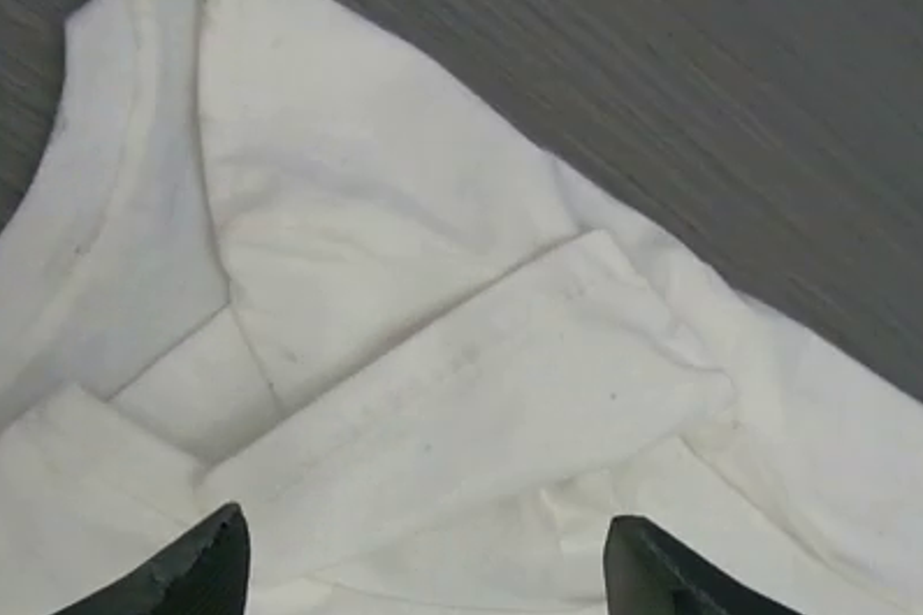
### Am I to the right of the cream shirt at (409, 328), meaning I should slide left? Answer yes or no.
yes

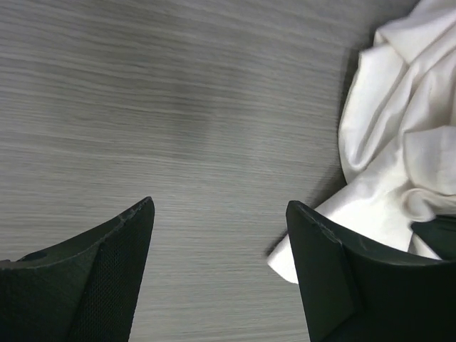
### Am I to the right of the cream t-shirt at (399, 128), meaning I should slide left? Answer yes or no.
no

